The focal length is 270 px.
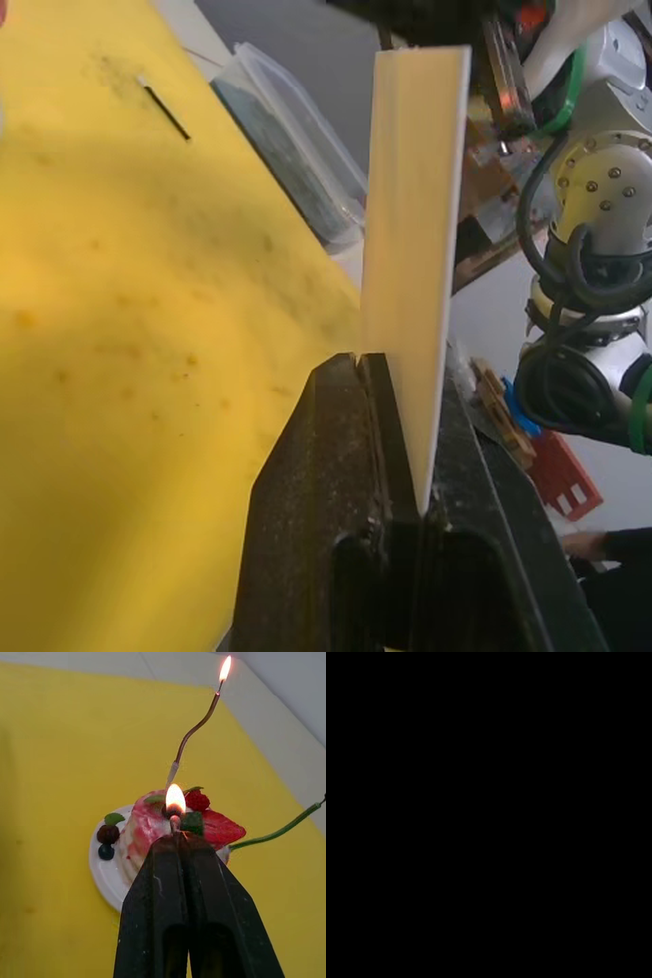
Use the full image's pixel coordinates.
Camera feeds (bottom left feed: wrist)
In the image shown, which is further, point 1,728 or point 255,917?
point 1,728

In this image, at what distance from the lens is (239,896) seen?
0.07 meters

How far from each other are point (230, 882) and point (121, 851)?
0.15 meters

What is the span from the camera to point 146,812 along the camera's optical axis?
0.647 feet

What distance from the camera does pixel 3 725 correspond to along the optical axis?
11.22 inches

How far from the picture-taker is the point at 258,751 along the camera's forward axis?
1.487ft

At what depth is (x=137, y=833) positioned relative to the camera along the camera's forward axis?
193 mm

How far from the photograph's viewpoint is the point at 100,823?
0.794ft

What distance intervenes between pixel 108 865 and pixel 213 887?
0.539 ft

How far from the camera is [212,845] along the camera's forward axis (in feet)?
0.62

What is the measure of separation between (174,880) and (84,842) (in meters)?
0.19

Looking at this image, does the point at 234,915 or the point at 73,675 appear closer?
the point at 234,915

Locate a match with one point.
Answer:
[174,818]

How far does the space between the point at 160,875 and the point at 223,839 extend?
0.13m

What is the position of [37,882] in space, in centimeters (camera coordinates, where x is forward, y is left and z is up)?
(20.1, 9.7, -5.2)

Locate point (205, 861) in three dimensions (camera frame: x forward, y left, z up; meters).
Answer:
(0.074, -0.012, -0.013)

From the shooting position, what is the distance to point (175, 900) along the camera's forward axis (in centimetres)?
6.3

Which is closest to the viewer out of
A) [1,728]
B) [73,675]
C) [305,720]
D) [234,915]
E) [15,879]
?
[234,915]
